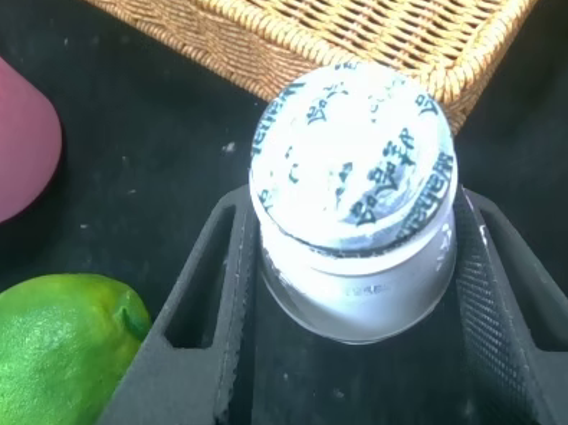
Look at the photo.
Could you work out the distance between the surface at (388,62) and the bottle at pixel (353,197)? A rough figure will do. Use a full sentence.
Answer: As the crow flies, the surface at (388,62) to the bottle at pixel (353,197) is 7 in.
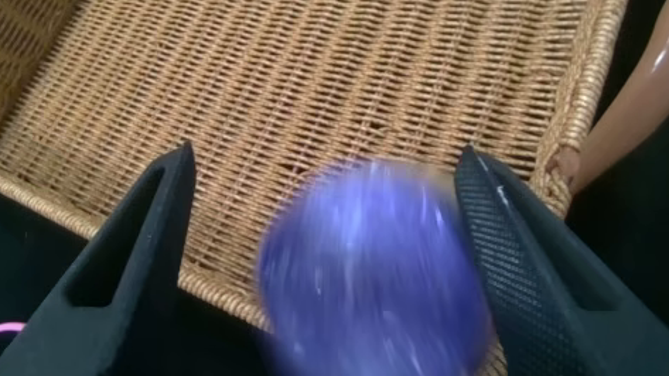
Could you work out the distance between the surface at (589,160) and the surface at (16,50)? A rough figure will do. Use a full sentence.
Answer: As the crow flies, the surface at (589,160) to the surface at (16,50) is 15 in.
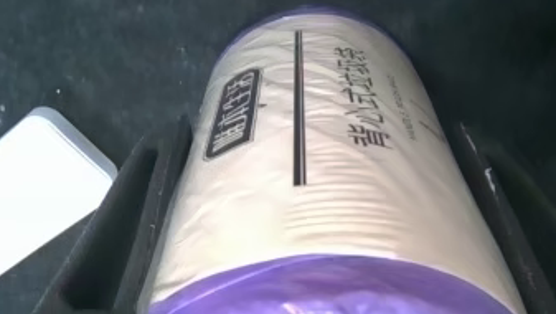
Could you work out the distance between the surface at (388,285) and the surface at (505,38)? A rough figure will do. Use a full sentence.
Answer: As the crow flies, the surface at (388,285) to the surface at (505,38) is 4 in.
